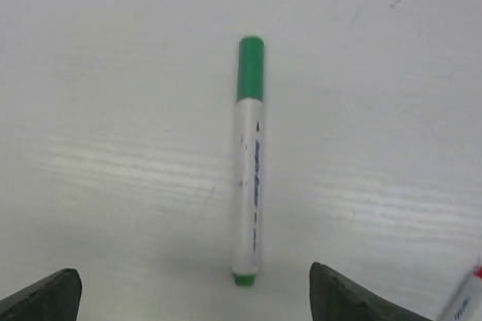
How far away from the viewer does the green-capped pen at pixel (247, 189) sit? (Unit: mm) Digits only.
211

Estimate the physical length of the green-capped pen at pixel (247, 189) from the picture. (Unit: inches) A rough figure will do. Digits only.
5

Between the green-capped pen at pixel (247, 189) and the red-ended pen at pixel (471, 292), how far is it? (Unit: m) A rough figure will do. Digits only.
0.12

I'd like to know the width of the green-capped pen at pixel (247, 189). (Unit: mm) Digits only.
15

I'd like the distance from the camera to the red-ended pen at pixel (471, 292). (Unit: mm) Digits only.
201

